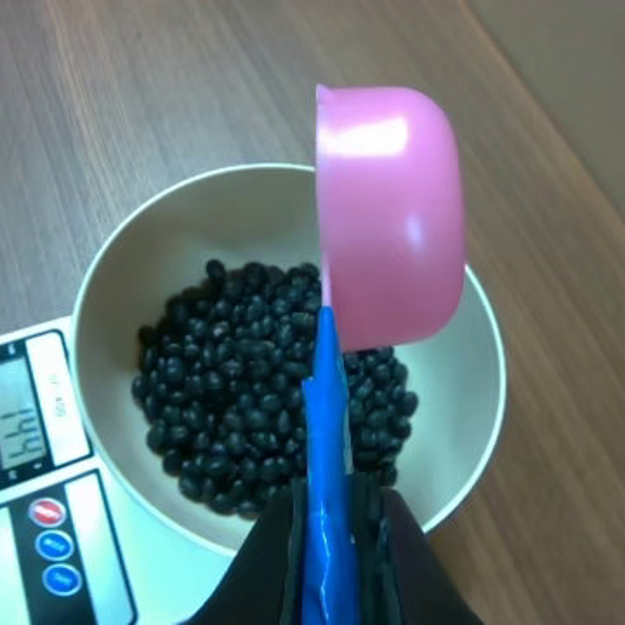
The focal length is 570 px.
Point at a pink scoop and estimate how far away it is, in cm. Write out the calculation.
Position in the image: (388, 158)
Endpoints: (320, 220), (462, 209)
Apparent size = √((462 - 320)² + (220 - 209)²) = 142 px
True size ≈ 3.3 cm
Depth = focal length × true size / apparent size = 570 × 3.3 / 142 = 13.2 cm
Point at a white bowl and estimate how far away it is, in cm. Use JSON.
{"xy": [233, 216], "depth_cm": 26.3}
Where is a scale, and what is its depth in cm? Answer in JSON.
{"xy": [72, 558], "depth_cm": 23.4}
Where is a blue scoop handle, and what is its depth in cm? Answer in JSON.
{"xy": [330, 596], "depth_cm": 7.3}
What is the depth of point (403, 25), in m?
0.502
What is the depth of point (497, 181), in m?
0.435
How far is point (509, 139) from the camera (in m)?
0.463
